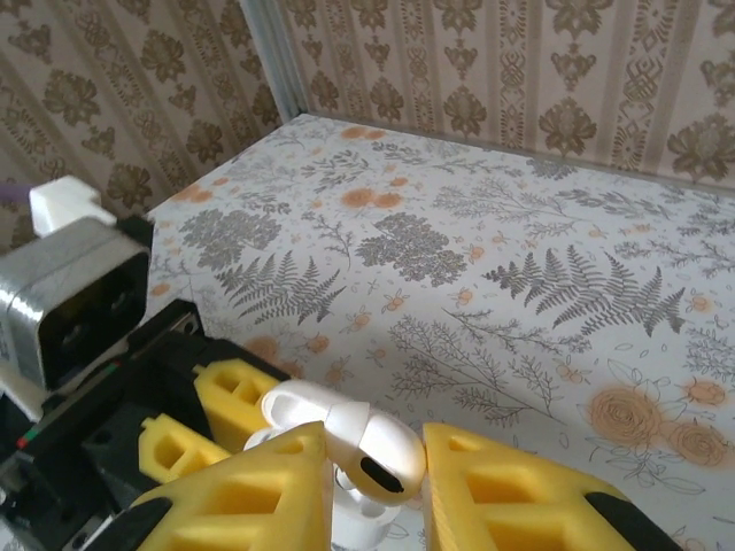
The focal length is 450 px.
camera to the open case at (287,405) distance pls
163 mm

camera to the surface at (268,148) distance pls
710 mm

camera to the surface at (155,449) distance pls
151 mm

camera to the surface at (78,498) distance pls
159 mm

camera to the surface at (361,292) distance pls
433 mm

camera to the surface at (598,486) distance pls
65 mm

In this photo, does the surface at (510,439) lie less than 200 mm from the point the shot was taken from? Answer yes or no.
no

